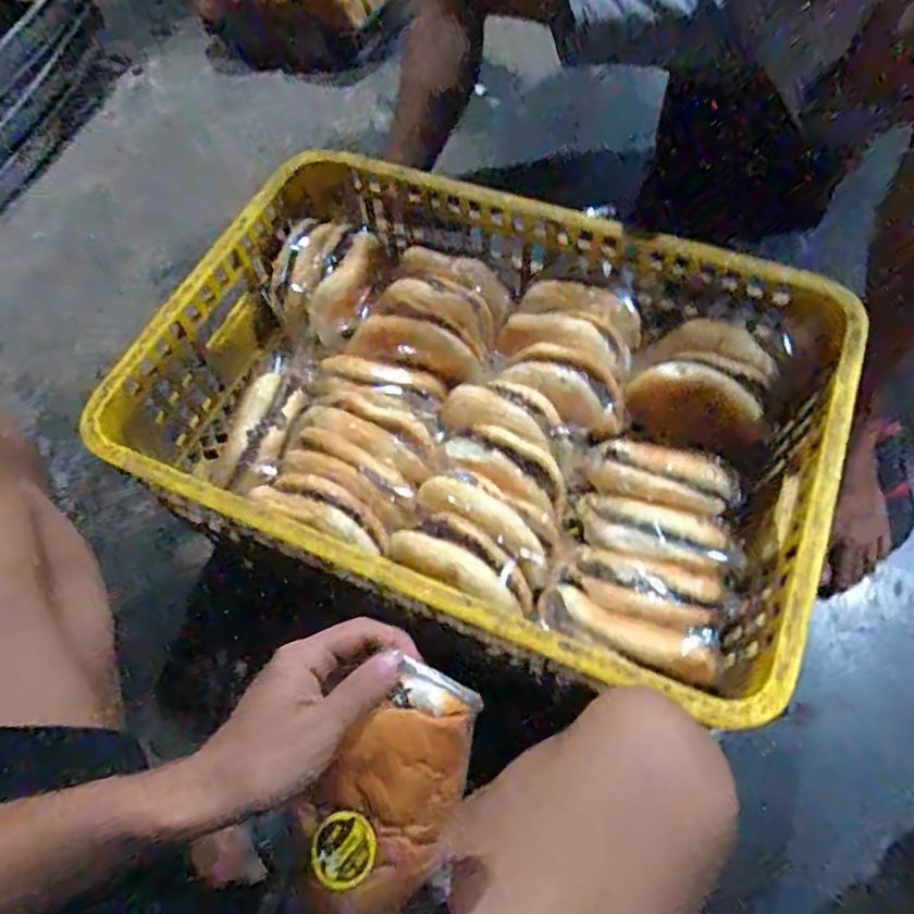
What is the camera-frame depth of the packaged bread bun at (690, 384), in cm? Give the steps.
Opposite edges: (625, 386), (769, 386)
True size across the line of sight ≈ 15.1 cm
Size in the image = 769 - 625 = 144 px
Focal length ≈ 650 px
Depth = focal length · true size / size in the image = 650 · 15.1 / 144 = 68.2 cm
